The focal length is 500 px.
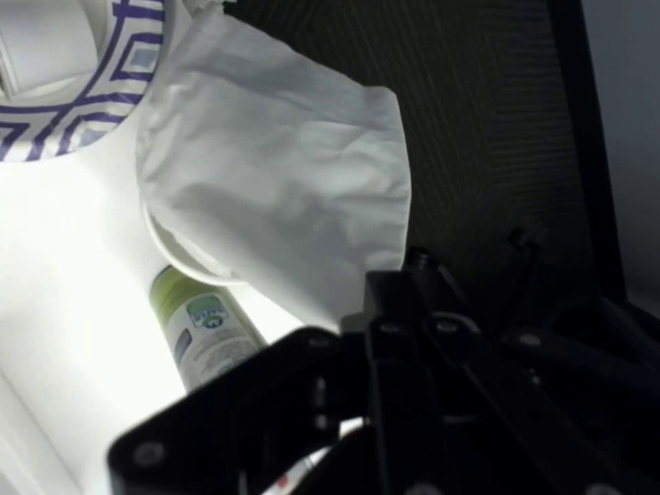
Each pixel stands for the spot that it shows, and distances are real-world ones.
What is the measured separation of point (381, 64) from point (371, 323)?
1.223 m

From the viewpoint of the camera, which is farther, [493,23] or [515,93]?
[515,93]

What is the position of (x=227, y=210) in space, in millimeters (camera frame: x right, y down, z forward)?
(-36, -13, 177)

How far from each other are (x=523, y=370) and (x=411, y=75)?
1295 mm

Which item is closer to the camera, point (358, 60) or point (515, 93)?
point (358, 60)

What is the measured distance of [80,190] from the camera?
0.291m

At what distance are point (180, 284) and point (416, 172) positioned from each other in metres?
1.177

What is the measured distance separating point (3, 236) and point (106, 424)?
15.6cm

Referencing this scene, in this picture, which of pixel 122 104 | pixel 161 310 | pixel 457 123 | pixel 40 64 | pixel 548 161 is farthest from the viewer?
pixel 548 161

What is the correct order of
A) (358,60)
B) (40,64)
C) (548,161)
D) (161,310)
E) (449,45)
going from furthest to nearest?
(548,161) > (449,45) > (358,60) > (161,310) > (40,64)

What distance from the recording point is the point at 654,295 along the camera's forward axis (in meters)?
1.937

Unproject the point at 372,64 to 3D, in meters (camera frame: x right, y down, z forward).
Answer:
(0.103, -0.446, 1.244)

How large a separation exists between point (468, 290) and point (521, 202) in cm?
32.6

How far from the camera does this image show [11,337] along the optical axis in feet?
0.987

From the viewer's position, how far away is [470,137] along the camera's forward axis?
146.5 cm

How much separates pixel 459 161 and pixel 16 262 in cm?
133.8

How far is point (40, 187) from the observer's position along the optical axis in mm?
280

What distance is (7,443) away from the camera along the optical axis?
0.706 feet

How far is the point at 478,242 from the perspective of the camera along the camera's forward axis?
5.315 feet

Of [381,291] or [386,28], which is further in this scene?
[386,28]

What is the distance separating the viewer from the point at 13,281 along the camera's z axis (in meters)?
0.290

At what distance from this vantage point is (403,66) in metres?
1.285

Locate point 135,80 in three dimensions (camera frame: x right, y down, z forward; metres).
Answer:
(-0.101, -0.086, 0.255)
